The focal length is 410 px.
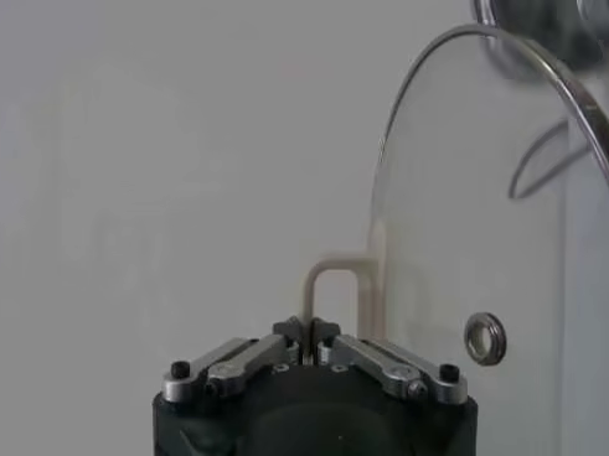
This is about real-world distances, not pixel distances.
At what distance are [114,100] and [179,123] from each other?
0.093 meters

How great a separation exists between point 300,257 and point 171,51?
0.318m

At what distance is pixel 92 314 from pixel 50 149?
0.750 ft

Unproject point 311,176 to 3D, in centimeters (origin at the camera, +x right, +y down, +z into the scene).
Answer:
(0.9, -6.6, 52.9)

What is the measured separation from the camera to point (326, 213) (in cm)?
53.3

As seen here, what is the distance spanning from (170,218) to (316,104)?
24.2 centimetres

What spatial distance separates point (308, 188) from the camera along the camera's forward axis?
1.738ft

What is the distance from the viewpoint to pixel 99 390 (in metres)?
0.531

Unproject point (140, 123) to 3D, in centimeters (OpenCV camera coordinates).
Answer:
(-21.6, -13.8, 52.6)

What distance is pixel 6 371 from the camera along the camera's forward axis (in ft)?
1.744

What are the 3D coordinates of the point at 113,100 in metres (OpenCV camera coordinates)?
(-0.253, -0.168, 0.525)

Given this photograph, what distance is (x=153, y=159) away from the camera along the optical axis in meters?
0.526

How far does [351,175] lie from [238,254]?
17.9cm

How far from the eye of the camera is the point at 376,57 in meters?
0.536

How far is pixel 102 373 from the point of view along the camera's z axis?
0.531 meters

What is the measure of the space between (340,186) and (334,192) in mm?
11

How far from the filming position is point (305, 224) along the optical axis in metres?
0.533

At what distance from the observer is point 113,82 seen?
525 mm
